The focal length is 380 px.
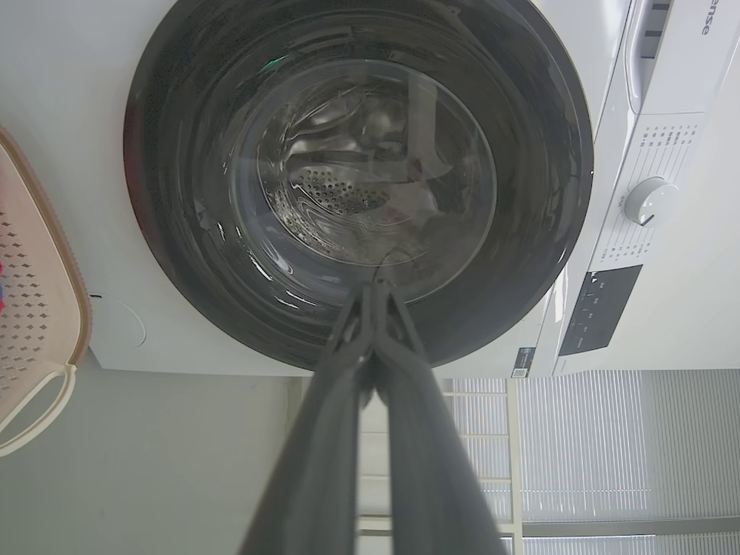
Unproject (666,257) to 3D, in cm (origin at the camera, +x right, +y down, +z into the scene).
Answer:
(39.8, -2.7, 48.2)

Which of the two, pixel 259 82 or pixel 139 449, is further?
pixel 139 449

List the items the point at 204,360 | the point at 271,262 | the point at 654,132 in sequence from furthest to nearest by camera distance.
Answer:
1. the point at 204,360
2. the point at 271,262
3. the point at 654,132

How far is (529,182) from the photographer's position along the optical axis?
0.391 metres

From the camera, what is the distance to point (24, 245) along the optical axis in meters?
0.419

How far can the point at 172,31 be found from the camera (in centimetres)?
32.4

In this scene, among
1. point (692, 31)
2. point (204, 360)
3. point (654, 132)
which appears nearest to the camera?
point (692, 31)

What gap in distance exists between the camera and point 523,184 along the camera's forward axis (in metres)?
0.395

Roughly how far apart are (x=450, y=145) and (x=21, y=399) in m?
0.529

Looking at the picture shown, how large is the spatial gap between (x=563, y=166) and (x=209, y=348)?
0.541m

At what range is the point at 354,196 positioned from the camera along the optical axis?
0.487 metres

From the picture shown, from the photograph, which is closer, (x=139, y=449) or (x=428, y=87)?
(x=428, y=87)

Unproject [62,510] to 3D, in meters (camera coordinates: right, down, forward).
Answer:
(-0.477, 0.362, 0.590)

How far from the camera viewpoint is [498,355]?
563 millimetres

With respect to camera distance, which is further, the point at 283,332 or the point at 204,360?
the point at 204,360

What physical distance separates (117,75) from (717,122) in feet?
2.083

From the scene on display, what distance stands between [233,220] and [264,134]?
0.107m

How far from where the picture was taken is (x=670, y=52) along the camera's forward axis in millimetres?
334

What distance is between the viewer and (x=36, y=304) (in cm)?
44.9

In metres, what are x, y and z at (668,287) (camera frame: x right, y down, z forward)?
(0.427, 0.016, 0.514)

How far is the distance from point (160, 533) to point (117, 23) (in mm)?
961

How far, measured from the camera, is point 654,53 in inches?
13.20

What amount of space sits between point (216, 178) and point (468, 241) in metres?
0.299
